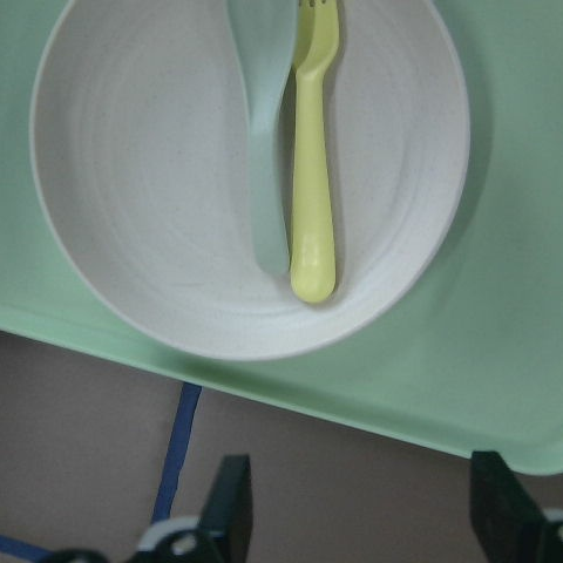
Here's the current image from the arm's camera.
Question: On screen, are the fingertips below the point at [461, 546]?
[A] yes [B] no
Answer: B

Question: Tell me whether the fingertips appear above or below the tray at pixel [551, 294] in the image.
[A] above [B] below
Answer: B

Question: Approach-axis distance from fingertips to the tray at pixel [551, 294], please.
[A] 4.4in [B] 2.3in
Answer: A

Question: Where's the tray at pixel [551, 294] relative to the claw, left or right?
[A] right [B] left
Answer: A

